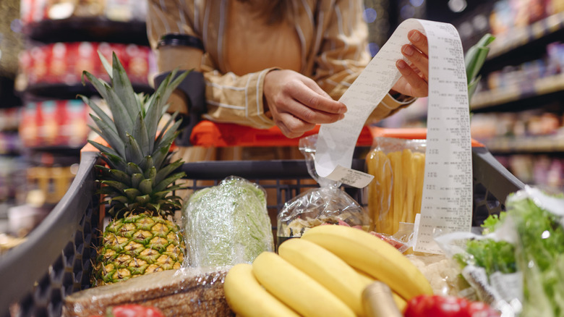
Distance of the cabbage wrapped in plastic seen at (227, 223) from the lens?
0.813 m.
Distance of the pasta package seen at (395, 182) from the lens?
0.813 m.
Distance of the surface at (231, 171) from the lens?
0.891 m.
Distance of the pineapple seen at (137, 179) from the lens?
0.780 m.
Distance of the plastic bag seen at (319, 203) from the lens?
0.827 m.
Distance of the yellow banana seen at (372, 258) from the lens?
0.570 m.
